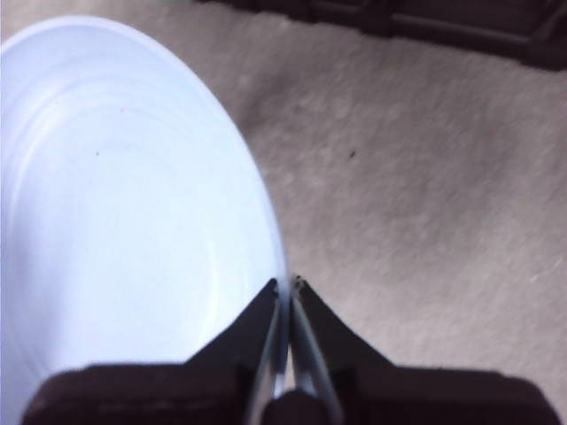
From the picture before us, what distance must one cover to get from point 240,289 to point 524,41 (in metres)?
0.23

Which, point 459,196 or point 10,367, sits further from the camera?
point 459,196

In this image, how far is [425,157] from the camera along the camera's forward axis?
11.17 inches

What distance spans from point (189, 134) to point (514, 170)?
21.3 centimetres

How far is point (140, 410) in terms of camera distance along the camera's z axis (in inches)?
2.10

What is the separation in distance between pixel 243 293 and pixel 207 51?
0.26 meters

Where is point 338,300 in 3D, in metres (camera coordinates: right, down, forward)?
(0.037, 0.069, 0.305)

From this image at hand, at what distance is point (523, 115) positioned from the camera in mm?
263

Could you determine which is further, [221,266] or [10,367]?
[10,367]

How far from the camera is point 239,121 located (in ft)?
1.11

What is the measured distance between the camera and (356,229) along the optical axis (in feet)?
0.99

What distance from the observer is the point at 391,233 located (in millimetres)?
292

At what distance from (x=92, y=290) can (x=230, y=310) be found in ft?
0.25

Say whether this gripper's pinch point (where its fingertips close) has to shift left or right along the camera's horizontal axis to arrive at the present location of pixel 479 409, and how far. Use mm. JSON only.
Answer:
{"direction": "right", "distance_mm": 25}

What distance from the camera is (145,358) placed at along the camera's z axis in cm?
18.3

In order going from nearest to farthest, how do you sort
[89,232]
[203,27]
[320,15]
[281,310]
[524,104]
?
[281,310]
[89,232]
[524,104]
[320,15]
[203,27]

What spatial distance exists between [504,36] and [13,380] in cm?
33.9

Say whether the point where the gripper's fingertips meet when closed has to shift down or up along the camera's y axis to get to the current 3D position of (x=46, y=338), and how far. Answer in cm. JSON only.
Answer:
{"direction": "down", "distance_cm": 3.5}

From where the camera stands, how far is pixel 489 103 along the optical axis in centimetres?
27.0

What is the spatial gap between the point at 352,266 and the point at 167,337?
6.30 inches

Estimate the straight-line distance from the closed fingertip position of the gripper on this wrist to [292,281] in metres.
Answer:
0.009

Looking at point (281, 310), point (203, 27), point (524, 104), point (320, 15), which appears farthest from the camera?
point (203, 27)

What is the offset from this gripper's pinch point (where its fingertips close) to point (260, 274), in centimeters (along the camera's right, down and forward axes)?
(-1.3, -0.5, 3.4)

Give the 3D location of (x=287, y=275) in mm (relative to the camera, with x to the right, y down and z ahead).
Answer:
(-1, 21, 129)

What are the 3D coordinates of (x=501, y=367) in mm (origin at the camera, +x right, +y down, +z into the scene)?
(139, 103, 265)

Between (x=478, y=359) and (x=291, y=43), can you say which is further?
(x=291, y=43)

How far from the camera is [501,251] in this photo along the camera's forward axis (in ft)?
0.87
